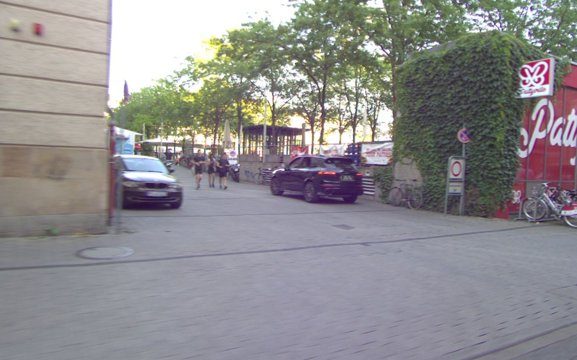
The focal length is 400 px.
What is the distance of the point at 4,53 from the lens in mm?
6309

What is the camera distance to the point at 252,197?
49.3 feet

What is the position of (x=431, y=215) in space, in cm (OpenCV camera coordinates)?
(425, 101, 1209)

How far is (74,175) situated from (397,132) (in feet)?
37.3

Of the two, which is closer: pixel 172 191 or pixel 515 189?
pixel 172 191

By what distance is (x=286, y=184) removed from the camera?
1617 centimetres

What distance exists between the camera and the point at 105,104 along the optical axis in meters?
7.81

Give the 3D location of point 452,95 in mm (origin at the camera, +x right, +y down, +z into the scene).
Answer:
(5247, -2614, 12922)

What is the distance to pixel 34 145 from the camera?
665 cm

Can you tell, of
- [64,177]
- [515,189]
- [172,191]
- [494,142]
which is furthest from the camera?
[515,189]

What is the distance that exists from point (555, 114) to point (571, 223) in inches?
173

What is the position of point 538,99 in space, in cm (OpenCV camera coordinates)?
(828, -256, 1338)

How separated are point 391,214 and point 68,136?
8791 millimetres

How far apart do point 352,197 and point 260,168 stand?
411 inches

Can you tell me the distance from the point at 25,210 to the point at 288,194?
11.2m

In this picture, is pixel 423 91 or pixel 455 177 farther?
pixel 423 91

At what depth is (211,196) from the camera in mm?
14870

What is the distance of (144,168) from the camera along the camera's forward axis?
1263 centimetres

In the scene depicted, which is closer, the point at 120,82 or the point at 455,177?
the point at 120,82

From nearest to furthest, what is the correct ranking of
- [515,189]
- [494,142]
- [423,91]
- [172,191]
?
[172,191], [494,142], [515,189], [423,91]

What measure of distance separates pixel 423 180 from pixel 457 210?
1716 millimetres

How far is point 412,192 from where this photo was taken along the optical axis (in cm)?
1447

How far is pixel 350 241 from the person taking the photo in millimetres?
7854
